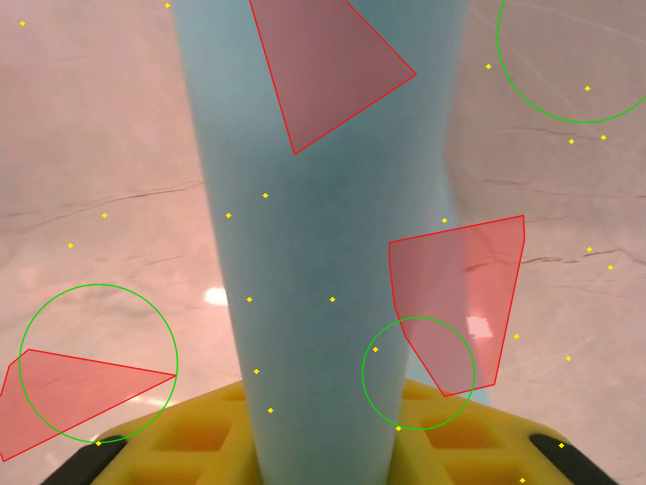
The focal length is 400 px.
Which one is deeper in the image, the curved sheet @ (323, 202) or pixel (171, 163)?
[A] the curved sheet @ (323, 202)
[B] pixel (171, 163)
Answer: [B]
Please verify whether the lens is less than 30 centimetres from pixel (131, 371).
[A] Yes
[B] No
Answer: [A]
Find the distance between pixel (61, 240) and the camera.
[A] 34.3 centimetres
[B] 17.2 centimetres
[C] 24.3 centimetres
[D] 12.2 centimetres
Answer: [B]
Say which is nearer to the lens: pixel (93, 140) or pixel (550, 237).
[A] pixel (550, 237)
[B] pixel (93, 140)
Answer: [A]
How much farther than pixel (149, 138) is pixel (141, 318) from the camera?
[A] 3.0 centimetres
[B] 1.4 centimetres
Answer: [A]
